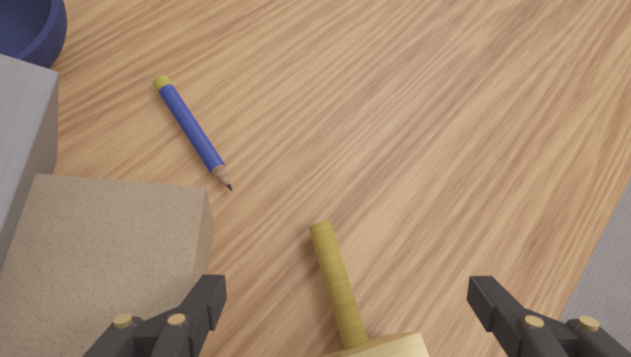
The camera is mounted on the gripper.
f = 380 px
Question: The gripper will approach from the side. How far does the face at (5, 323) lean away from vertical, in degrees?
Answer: About 90 degrees.

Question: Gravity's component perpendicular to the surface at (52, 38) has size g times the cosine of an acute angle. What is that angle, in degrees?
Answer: About 87 degrees.

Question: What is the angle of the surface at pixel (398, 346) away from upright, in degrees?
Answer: About 90 degrees.

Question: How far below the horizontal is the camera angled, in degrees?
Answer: About 64 degrees.

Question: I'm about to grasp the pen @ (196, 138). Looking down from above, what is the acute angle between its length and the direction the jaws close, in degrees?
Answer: About 54 degrees.

